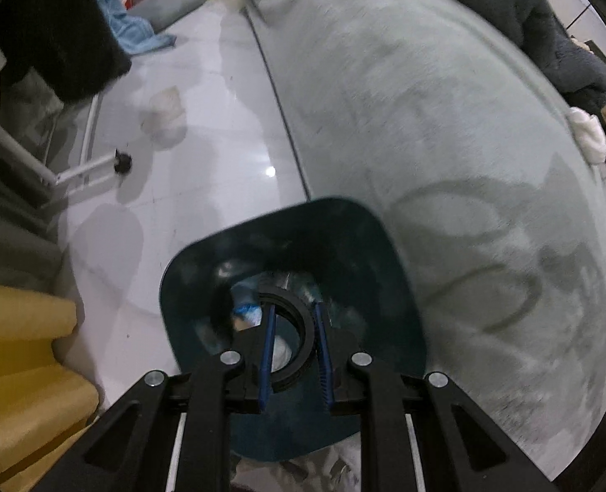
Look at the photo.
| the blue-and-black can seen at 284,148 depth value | No blue-and-black can visible. |
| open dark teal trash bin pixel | 396,277 |
